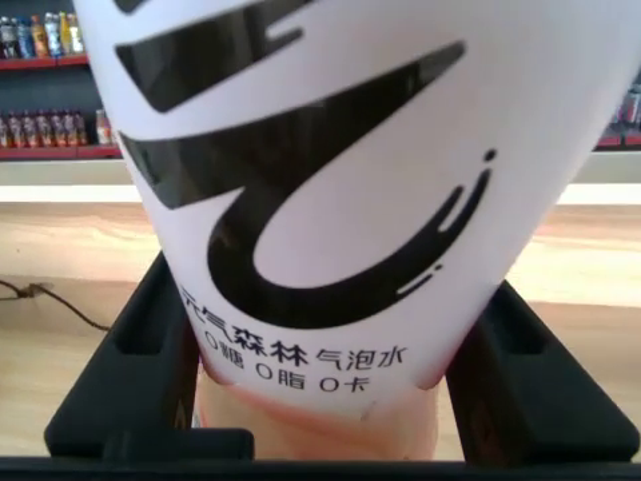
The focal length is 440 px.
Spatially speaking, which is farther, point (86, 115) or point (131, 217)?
point (86, 115)

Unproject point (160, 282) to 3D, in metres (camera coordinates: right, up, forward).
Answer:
(-0.035, -0.009, 0.094)

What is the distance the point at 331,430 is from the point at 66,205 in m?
0.618

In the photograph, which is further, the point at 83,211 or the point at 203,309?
the point at 83,211

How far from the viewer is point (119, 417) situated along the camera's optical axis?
0.066 metres

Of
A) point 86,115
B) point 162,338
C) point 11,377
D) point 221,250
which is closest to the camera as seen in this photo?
point 221,250

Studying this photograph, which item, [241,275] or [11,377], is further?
[11,377]

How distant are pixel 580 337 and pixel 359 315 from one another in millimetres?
513

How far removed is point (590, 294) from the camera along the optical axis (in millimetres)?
540

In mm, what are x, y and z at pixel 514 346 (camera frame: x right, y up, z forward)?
(37, -20, 87)

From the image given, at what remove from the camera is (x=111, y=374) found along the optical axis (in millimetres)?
72

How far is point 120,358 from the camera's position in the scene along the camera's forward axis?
7.6 centimetres

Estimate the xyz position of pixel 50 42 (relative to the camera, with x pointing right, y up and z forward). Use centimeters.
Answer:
(-125.2, 92.0, 191.9)

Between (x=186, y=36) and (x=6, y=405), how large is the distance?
18.97 inches

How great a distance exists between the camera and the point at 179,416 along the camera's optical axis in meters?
0.078

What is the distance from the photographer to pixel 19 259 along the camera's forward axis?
24.97 inches

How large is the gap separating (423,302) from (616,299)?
1.895 feet

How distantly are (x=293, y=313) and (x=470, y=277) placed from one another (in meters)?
0.026

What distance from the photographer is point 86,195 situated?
18.45 inches

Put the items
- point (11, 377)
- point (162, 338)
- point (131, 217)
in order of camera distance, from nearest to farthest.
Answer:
point (162, 338) < point (11, 377) < point (131, 217)

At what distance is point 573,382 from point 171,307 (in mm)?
75

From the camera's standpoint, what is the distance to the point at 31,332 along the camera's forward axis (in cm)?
50.2

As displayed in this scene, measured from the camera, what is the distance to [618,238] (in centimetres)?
50.6
